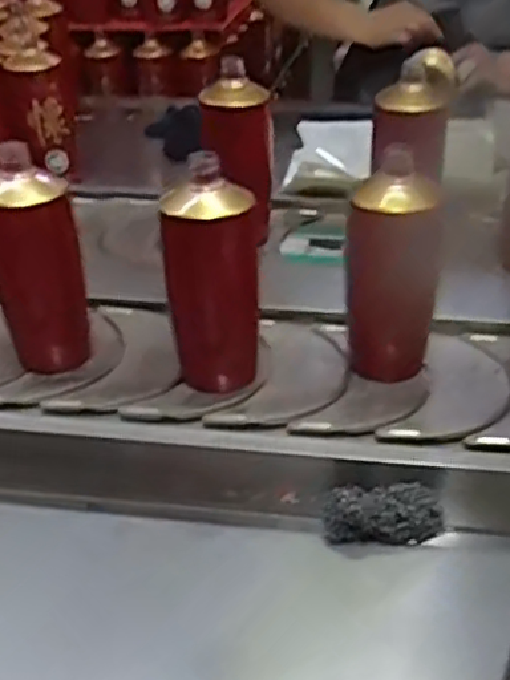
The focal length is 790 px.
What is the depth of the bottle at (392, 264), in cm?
70.9
